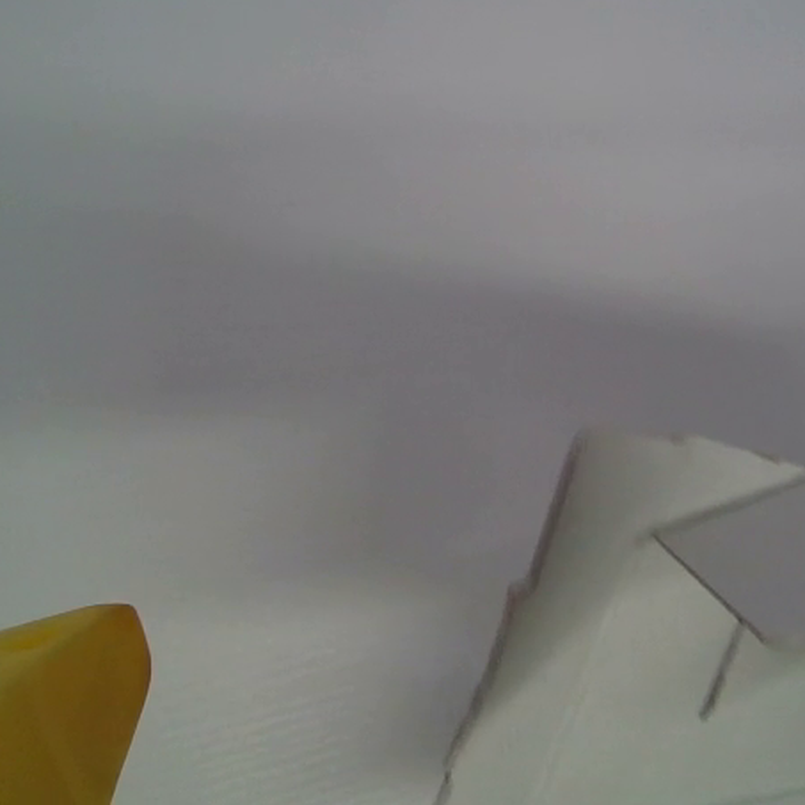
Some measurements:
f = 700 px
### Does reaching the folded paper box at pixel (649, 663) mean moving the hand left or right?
Right.

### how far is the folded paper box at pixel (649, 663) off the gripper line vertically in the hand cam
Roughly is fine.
Down 12 cm.

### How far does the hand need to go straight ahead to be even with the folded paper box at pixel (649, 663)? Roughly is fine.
Approximately 11 cm.

